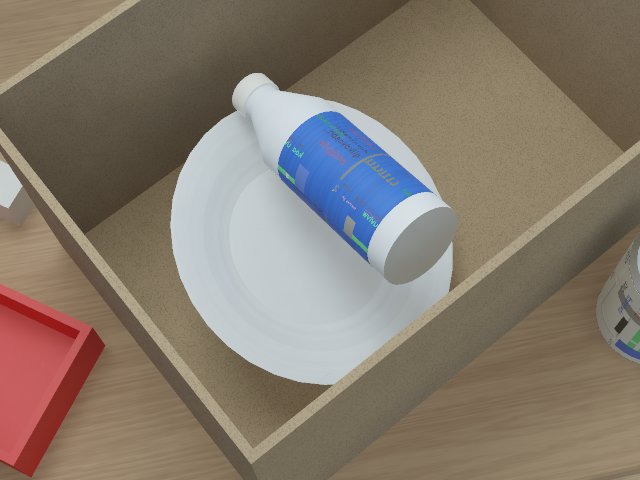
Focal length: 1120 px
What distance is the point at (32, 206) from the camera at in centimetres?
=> around 84.8 centimeters
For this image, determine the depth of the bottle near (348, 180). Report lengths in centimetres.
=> around 66.6 centimeters
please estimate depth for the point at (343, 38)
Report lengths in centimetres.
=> around 87.8 centimeters
